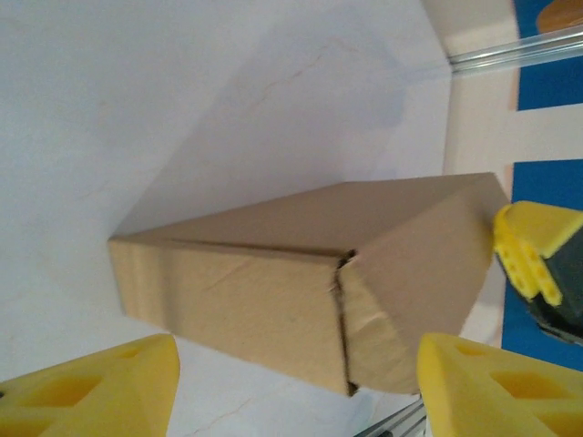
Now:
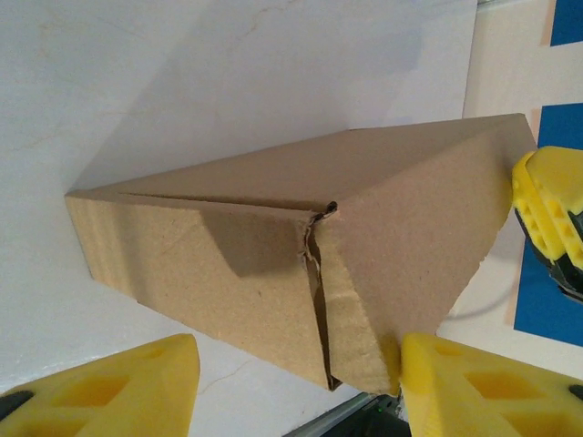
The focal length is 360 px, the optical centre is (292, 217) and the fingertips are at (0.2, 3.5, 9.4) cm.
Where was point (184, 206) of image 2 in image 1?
[228, 251]
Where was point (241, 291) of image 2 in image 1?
[276, 320]
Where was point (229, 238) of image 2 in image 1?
[267, 277]
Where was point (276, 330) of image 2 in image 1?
[305, 350]
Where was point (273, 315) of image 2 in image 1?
[304, 337]
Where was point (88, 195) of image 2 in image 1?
[133, 240]
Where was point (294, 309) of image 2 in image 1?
[323, 332]
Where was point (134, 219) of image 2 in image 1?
[181, 262]
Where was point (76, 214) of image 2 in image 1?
[119, 256]
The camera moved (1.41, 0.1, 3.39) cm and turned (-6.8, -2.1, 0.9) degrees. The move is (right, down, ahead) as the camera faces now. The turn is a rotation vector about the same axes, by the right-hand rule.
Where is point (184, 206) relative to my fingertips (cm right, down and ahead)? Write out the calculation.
In image 1: (228, 251)
Lens distortion: small
With the camera's turn undone = (228, 251) rotated by (6.8, 2.1, -0.9) degrees = (242, 209)
Disparity in x = 242 - 184 = 58 px
Pixels from centre = 242 - 292 = -50 px
Depth = (focal length * move right - pixels from centre * move ahead) / disparity = (360 * 1.41 - (-50) * 3.39) / 58 = (507.6 - (-169.5)) / 58 = 677.1 / 58 = 11.7 cm
Right of the camera = (x - centre x) * depth / focal length = (184 - 292) * 11.7 / 360 = -3.5 cm
Down from the camera = (y - centre y) * depth / focal length = (206 - 217) * 11.7 / 360 = -0.4 cm
From the fingertips = (right, down, depth) - fingertips = (-3.5, -0.4, 11.7) - (0.2, 3.5, 9.4) = (-3.7, -3.9, 2.3) cm
If I closed now, would that point be between the fingertips? no
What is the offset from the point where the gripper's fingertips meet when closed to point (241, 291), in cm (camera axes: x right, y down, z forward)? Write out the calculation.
In image 1: (276, 320)
Lens distortion: small
With the camera's turn undone = (276, 320) rotated by (6.8, 2.1, -0.9) degrees = (291, 275)
Disparity in x = 291 - 241 = 50 px
Pixels from centre = 291 - 292 = -1 px
Depth = (focal length * move right - pixels from centre * move ahead) / disparity = (360 * 1.41 - (-1) * 3.39) / 50 = (507.6 - (-3.39)) / 50 = 510.99 / 50 = 10.2 cm
Right of the camera = (x - centre x) * depth / focal length = (241 - 292) * 10.2 / 360 = -1.4 cm
Down from the camera = (y - centre y) * depth / focal length = (291 - 217) * 10.2 / 360 = 2.1 cm
From the fingertips = (right, down, depth) - fingertips = (-1.4, 2.1, 10.2) - (0.2, 3.5, 9.4) = (-1.6, -1.4, 0.8) cm
If I closed now, would that point be between the fingertips? maybe
